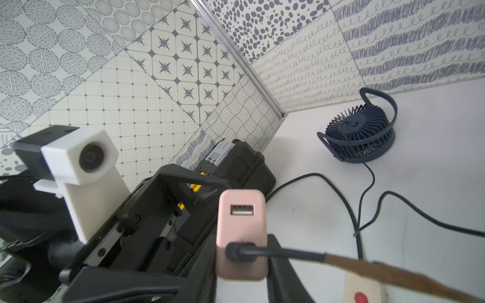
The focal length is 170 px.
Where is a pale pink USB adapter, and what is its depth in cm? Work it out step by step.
Pixel: (241, 224)
Opposite edges: (216, 234), (266, 234)
Apparent size = 266 - 216 = 50 px
Physical size ~ 2.2 cm
Depth = focal length * physical size / apparent size = 170 * 2.2 / 50 = 7.5 cm
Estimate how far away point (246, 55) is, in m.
0.74
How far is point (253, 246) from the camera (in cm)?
7.4
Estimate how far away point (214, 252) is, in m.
0.07
